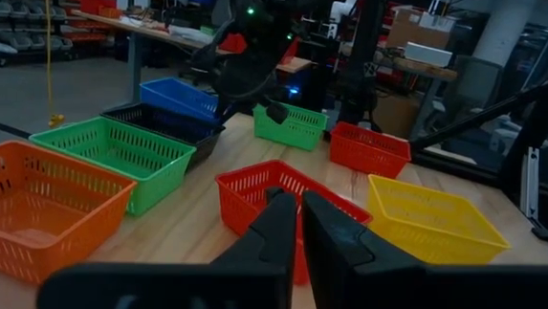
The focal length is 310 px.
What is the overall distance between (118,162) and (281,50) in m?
0.302

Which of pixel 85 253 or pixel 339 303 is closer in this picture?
pixel 339 303

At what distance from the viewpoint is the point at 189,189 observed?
1.405 ft

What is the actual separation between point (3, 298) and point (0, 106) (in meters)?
3.081

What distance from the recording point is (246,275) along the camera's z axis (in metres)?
0.035

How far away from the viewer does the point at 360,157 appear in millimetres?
615

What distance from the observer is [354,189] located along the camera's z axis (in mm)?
542

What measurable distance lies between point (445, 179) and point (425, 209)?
27.0cm

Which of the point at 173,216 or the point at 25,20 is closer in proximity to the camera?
the point at 173,216

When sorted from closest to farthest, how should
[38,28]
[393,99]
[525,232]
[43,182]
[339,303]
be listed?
[339,303] < [43,182] < [525,232] < [393,99] < [38,28]

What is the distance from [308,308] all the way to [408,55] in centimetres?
228.9

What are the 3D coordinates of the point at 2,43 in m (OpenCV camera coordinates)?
(-3.085, -1.261, 3.485)

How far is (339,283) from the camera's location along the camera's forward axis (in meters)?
0.068

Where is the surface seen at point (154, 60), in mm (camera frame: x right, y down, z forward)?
(-1540, -1208, 3974)

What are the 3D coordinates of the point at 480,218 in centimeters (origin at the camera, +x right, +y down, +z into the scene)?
(28.1, 8.7, 41.8)

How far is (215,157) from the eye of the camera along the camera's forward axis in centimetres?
53.9

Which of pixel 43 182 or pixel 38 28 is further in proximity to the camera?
pixel 38 28

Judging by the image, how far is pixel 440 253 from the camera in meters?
0.381

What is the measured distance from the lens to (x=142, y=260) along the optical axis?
0.295 meters

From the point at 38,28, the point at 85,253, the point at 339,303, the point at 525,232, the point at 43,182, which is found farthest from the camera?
the point at 38,28

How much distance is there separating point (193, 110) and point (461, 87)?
301.1 centimetres

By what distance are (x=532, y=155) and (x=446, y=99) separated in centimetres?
257.5

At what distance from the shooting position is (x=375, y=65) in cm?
66.7
